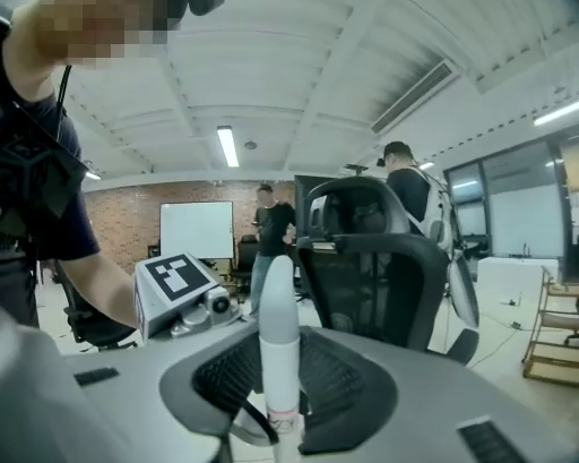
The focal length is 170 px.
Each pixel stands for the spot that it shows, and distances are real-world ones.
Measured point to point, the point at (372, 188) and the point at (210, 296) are 0.38 metres apart.
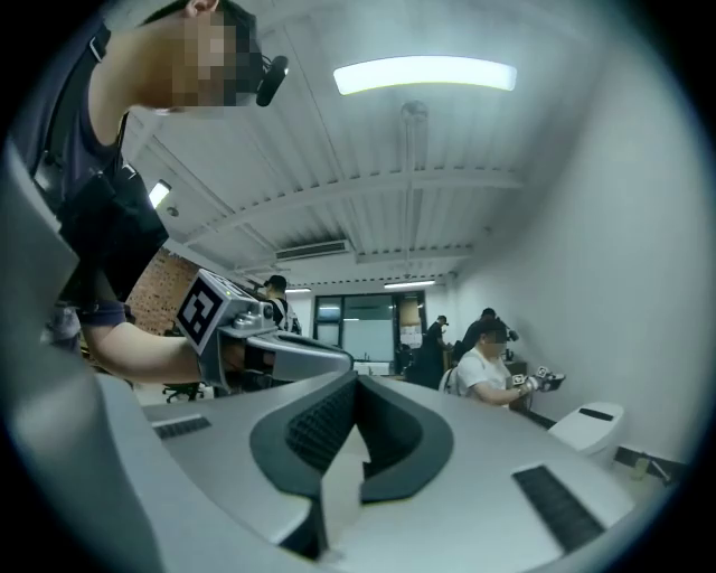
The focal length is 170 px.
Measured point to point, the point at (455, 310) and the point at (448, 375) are 3.60 metres apart.
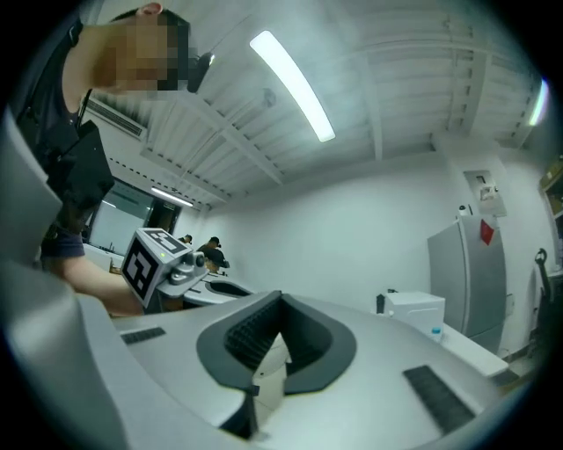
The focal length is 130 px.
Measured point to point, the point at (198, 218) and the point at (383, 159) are 5.21 metres apart.
